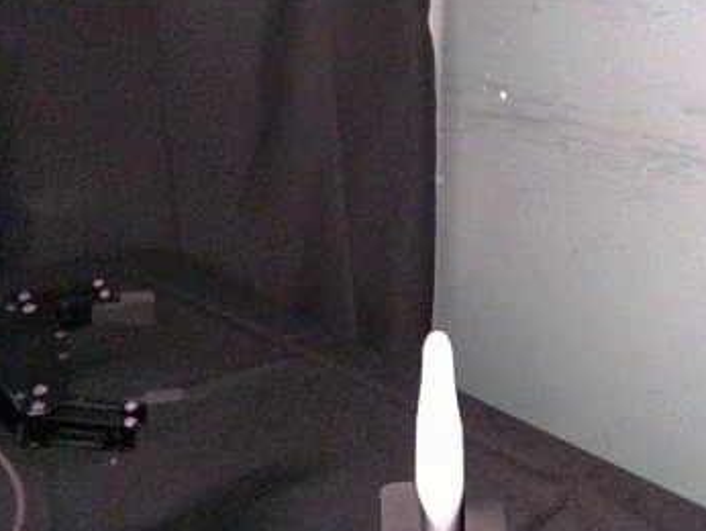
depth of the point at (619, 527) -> roughly 18.6 inches
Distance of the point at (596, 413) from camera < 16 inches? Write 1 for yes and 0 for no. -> 0
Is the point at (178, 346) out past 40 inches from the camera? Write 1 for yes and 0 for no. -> 0
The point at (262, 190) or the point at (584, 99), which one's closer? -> the point at (584, 99)
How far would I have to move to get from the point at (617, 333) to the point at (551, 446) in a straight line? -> roughly 13.5 inches
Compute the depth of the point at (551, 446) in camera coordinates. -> roughly 21.6 inches
